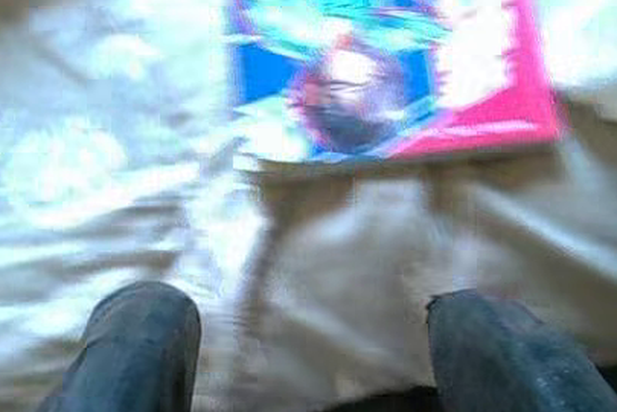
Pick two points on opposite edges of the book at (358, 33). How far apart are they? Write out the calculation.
True size ~ 15.0 cm
Edge pixels: (229, 43), (533, 20)
Size in the image = sqrt((533 - 229)**2 + (43 - 20)**2) = 305 px
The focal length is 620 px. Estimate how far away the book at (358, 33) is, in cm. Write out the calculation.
Depth = focal length * true size / size in the image = 620 * 15.0 / 305 = 30.5 cm
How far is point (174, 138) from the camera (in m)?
0.329
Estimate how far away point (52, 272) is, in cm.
32.7
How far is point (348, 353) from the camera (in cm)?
31.7
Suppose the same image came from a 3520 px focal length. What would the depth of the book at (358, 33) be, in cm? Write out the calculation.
Depth = focal length * true size / size in the image = 3520 * 15.0 / 305 = 173.1 cm
